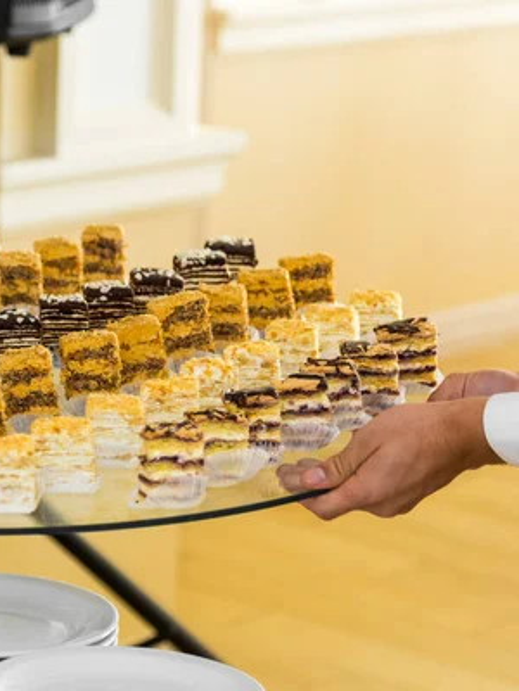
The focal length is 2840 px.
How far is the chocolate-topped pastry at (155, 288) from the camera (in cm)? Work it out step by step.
Edges: (129, 284), (184, 284)
Physical size ~ 6.2 cm
Size in pixels = 184 - 129 = 55 px
Distance from the camera = focal length * physical size / size in pixels = 2840 * 6.2 / 55 = 320.1 cm
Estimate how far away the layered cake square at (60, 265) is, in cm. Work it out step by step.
Edges: (57, 237), (57, 294)
Physical size ~ 6.7 cm
Size in pixels = 294 - 237 = 57 px
Distance from the camera = focal length * physical size / size in pixels = 2840 * 6.7 / 57 = 333.8 cm
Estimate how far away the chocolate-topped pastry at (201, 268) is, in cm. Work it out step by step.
Edges: (172, 268), (229, 268)
Physical size ~ 6.5 cm
Size in pixels = 229 - 172 = 57 px
Distance from the camera = focal length * physical size / size in pixels = 2840 * 6.5 / 57 = 323.9 cm
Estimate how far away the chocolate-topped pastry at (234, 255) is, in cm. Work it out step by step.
Edges: (203, 247), (255, 247)
Physical size ~ 6.2 cm
Size in pixels = 255 - 203 = 52 px
Distance from the camera = focal length * physical size / size in pixels = 2840 * 6.2 / 52 = 338.6 cm
